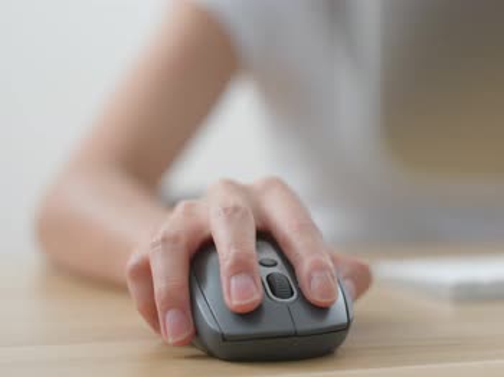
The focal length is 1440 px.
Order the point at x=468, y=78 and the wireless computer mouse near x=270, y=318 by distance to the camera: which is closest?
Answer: The wireless computer mouse near x=270, y=318.
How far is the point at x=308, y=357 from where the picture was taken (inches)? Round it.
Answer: 22 in.
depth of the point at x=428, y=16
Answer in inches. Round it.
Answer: 26 in.
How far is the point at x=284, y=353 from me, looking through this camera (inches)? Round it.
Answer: 22 in.
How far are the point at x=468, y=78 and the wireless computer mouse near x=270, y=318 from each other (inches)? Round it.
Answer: 7 in.
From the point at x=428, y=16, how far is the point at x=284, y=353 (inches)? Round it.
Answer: 7 in.
